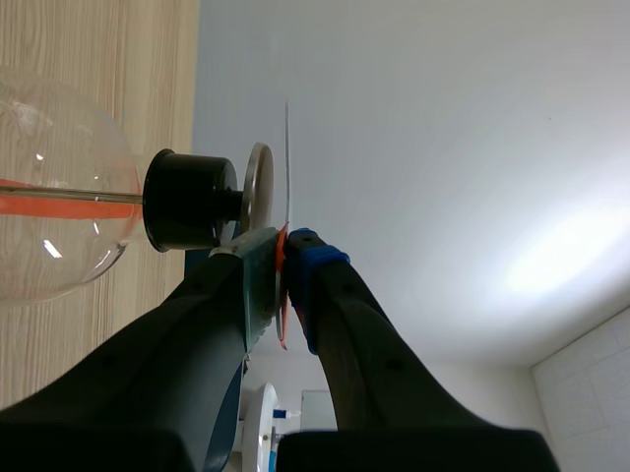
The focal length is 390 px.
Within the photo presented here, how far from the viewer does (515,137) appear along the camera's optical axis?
3.784ft

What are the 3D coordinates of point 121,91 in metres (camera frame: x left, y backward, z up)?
(0.172, -0.330, 0.122)

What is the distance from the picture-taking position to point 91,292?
30.2 cm

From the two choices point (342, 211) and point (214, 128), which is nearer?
point (214, 128)

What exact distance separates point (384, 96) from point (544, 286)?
1295 millimetres

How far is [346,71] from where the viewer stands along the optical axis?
101.6 centimetres

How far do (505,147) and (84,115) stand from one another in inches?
49.36

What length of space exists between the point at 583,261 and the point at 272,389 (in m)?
1.710

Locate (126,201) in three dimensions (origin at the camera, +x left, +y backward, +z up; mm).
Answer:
(68, -134, 11)

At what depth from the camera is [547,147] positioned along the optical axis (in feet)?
3.852

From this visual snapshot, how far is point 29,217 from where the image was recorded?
0.396 feet

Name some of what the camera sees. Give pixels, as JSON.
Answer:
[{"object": "flat metal plate", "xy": [258, 186]}]

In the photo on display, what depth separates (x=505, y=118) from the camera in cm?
110.7

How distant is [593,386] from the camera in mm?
2060

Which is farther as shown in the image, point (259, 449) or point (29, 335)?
point (259, 449)

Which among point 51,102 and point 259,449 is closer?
point 51,102

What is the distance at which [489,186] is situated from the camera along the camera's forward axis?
4.307ft

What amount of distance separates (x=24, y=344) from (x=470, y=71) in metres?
1.079
